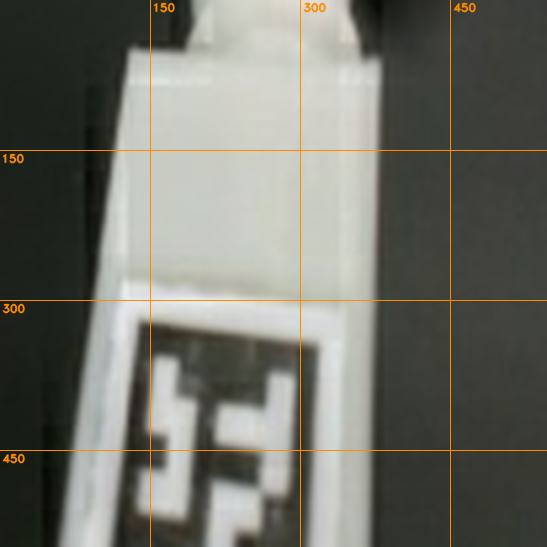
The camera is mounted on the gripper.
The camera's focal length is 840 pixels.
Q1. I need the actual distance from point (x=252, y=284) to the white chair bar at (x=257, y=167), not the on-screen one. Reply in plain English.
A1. Straight-line distance, point (x=252, y=284) to the white chair bar at (x=257, y=167): 8 mm.

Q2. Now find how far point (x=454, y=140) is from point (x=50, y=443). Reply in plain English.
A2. The 3D distance between point (x=50, y=443) and point (x=454, y=140) comes to 65 mm.

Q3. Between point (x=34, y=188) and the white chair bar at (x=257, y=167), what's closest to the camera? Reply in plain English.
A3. Depth-wise, of point (x=34, y=188) and the white chair bar at (x=257, y=167), the nearer is the white chair bar at (x=257, y=167).

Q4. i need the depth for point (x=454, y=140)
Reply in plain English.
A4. Point (x=454, y=140) appears at a camera distance of 129 mm.

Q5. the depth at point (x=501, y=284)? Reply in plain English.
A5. Point (x=501, y=284) appears at a camera distance of 121 mm.

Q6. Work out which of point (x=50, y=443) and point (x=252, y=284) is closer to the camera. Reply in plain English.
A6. Of point (x=50, y=443) and point (x=252, y=284), the shallower in depth is point (x=252, y=284).

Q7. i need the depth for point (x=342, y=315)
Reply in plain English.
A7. The distance between the lens and point (x=342, y=315) is 91 mm.

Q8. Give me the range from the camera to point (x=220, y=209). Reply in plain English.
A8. In this image, the depth of point (x=220, y=209) is roughly 86 mm.

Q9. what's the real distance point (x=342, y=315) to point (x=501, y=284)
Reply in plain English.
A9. The Euclidean distance from point (x=342, y=315) to point (x=501, y=284) measures 39 mm.

